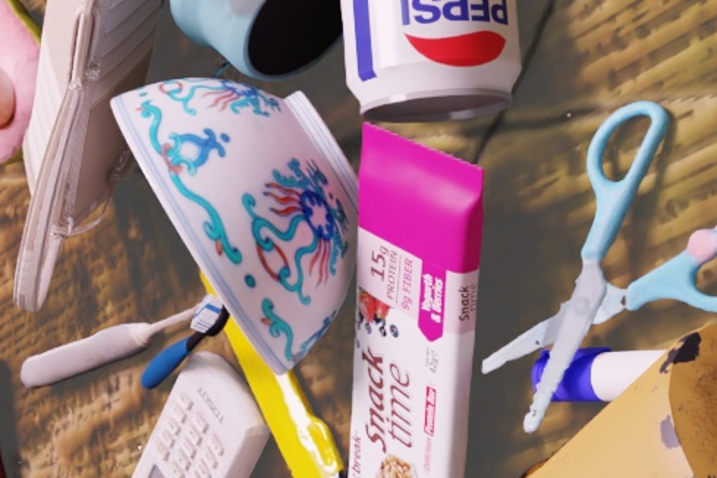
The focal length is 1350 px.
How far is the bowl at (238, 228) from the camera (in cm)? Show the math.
Endpoints: (130, 90), (293, 369)
Actual size: about 14.4 cm
Size in pixels = sqrt((293 - 130)^2 + (369 - 90)^2) = 323 px
Depth = focal length * actual size / size in pixels = 1350 * 14.4 / 323 = 60.2 cm
